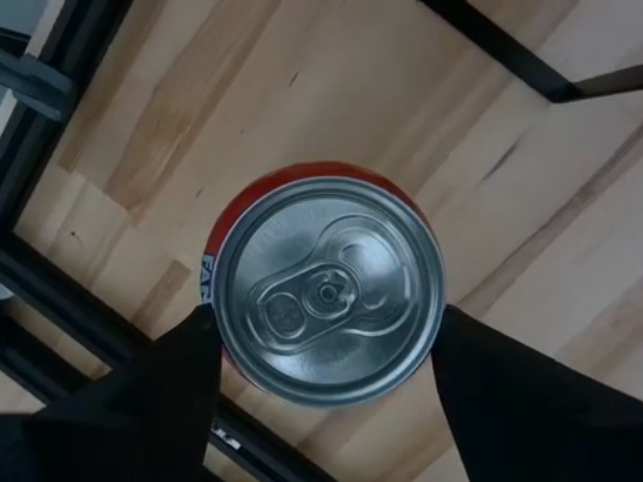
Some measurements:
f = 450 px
Would the can at (325, 276) make it through a 3 centimetres-wide passage?
A. Yes B. No
B
Report the depth value at the can at (325, 276).
A. 14.8 centimetres B. 10.4 centimetres C. 21.0 centimetres D. 7.3 centimetres
B
